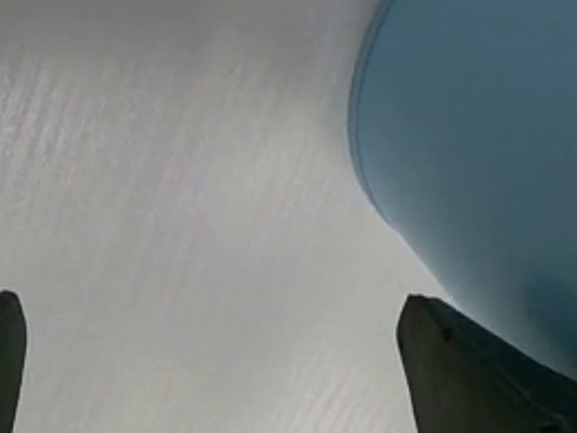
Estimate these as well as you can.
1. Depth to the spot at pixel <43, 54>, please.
15 cm
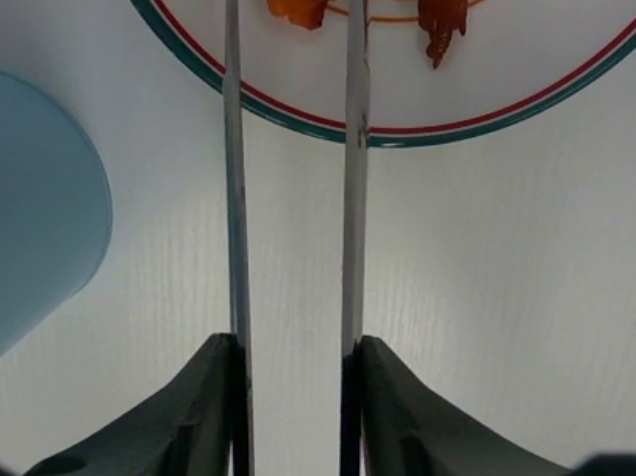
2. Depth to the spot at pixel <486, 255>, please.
24 cm
